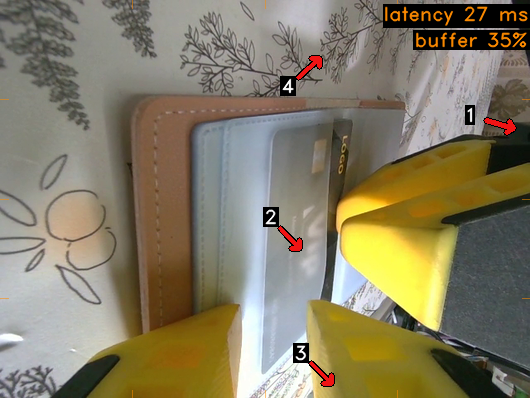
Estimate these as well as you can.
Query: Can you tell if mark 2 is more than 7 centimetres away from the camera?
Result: Yes
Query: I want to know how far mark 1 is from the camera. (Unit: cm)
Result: 13.9
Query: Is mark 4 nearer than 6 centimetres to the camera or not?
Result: No
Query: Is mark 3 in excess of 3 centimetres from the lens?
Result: Yes
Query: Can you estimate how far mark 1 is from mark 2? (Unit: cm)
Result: 11.0
